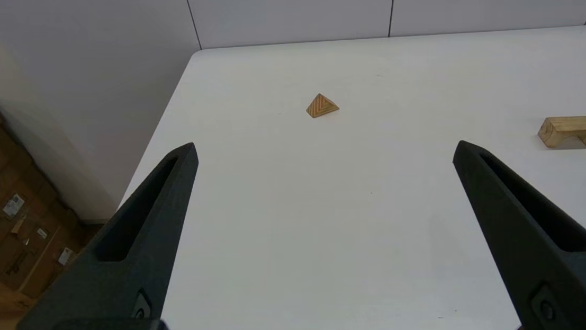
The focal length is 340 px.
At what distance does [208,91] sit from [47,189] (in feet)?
2.781

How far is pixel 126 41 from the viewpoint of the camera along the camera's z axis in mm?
731

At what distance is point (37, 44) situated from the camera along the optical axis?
747 millimetres

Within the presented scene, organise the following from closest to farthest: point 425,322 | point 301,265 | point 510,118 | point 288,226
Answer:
point 425,322, point 301,265, point 288,226, point 510,118

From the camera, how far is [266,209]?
1.324 ft

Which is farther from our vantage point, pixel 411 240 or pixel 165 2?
pixel 165 2

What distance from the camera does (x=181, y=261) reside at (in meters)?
0.363

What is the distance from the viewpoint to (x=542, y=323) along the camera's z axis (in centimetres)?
7.5

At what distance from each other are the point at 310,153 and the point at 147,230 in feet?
1.291

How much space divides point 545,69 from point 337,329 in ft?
1.893

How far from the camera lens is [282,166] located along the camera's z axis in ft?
1.494

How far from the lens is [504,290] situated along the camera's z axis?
31.0cm

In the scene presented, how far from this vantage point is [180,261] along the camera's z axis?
14.30 inches

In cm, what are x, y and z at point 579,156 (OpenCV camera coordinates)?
(37.0, -1.1, 42.3)

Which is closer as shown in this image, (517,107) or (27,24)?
(517,107)

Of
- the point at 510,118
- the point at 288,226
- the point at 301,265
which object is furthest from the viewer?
the point at 510,118

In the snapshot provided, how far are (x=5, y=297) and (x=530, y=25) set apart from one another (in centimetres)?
153.2

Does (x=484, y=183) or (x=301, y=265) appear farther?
(x=301, y=265)

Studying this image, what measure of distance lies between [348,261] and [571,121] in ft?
1.159

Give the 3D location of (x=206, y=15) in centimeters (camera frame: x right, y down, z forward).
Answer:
(-17.2, -29.7, 68.5)

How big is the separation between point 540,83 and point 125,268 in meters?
0.669

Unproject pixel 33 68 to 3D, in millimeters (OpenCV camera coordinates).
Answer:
(-586, -219, 789)

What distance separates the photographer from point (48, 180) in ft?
3.674
